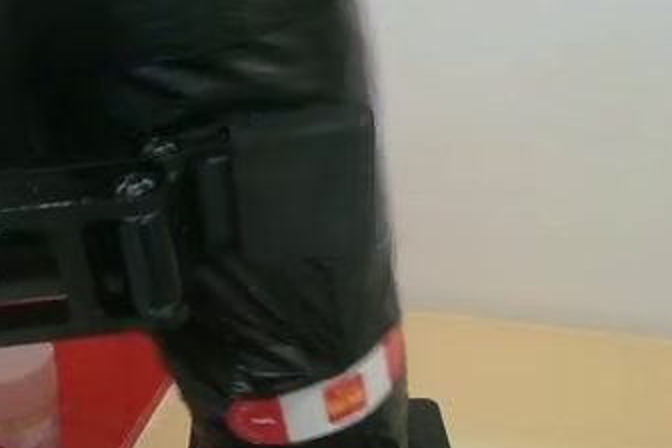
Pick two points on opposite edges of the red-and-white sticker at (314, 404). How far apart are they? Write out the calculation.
Actual span ≈ 2.9 cm
Endpoints: (242, 438), (402, 363)
Span in pixels = sqrt((402 - 242)^2 + (438 - 363)^2) = 177 px
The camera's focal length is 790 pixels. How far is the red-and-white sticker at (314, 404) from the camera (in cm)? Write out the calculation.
Distance from the camera = focal length * actual span / span in pixels = 790 * 2.9 / 177 = 12.9 cm
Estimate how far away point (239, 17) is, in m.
0.092
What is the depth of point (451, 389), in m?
0.421
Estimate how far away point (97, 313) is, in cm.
10.5
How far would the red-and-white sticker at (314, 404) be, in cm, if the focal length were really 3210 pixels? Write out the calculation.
Distance from the camera = focal length * actual span / span in pixels = 3210 * 2.9 / 177 = 52.6 cm
